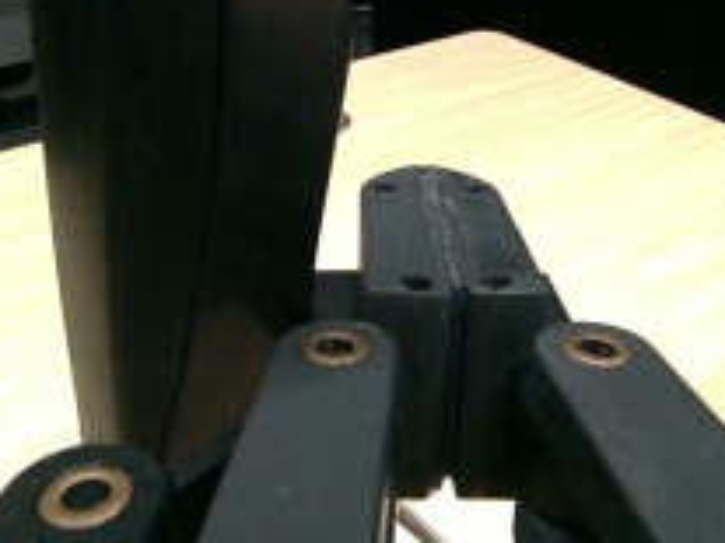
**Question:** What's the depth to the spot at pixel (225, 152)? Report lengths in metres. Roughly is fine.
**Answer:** approximately 0.08 m

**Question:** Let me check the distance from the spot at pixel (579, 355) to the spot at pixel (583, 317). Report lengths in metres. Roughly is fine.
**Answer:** approximately 0.32 m

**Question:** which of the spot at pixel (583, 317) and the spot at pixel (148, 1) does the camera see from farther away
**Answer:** the spot at pixel (583, 317)

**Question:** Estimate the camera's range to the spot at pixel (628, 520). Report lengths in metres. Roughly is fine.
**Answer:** approximately 0.06 m

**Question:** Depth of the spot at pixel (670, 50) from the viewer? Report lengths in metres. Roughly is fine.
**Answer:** approximately 1.15 m

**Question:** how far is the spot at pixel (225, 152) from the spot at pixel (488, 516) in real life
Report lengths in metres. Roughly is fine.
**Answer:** approximately 0.24 m

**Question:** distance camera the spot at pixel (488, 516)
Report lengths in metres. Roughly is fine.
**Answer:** approximately 0.29 m

